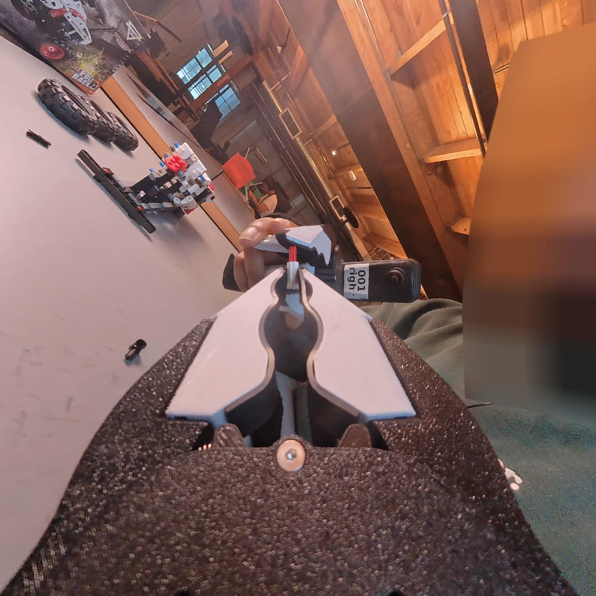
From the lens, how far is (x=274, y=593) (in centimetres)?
3.7

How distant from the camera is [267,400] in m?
0.071

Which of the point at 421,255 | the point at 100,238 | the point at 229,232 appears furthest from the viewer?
the point at 421,255

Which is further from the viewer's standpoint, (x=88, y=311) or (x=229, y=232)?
(x=229, y=232)

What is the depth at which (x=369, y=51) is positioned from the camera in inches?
123.70

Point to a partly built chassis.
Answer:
(161,187)

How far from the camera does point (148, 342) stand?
0.193 metres

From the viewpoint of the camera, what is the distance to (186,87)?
4.023 metres

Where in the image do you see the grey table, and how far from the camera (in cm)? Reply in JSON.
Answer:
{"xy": [80, 258], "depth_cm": 18.7}

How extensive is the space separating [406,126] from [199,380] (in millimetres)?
4517

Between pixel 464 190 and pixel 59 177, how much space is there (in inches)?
186.09

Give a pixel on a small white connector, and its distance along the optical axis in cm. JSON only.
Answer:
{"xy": [291, 272], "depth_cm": 13.9}

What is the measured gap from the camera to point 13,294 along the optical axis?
132 millimetres

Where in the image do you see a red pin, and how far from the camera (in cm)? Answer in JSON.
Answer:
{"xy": [292, 253], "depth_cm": 14.2}

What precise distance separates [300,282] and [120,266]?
0.185m

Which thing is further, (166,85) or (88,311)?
(166,85)

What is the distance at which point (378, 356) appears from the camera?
8.1 centimetres

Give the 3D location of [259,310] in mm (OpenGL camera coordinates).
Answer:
(-16, -5, -101)

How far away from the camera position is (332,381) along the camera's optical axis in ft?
0.239

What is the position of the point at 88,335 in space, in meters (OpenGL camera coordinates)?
(-0.129, -0.023, -0.155)

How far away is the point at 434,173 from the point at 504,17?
1763 mm

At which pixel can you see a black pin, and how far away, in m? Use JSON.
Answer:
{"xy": [135, 345], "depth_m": 0.172}
